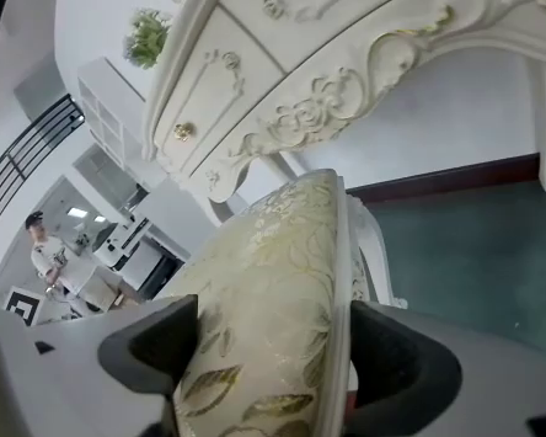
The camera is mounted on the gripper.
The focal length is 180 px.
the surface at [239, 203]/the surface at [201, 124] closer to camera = surface at [201, 124]
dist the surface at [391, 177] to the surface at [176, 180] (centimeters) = 78.3
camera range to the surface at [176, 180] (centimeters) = 50.7
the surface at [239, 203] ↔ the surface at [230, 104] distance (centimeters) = 130.3
